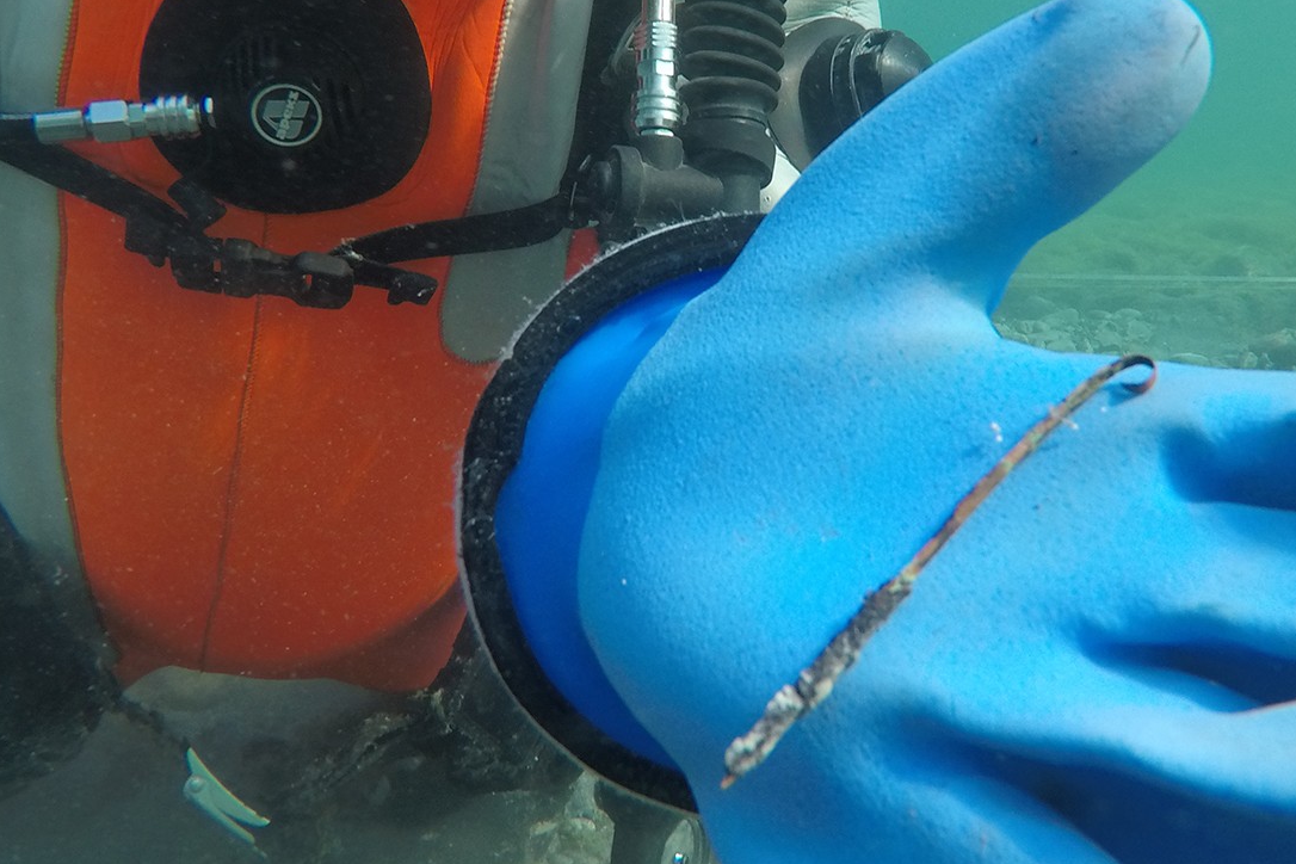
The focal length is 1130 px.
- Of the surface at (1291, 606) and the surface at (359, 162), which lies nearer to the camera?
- I'd say the surface at (1291, 606).
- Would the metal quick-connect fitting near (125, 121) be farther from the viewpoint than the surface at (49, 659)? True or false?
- false
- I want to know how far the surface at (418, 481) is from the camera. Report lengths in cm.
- Somewhere near 49.5 cm.
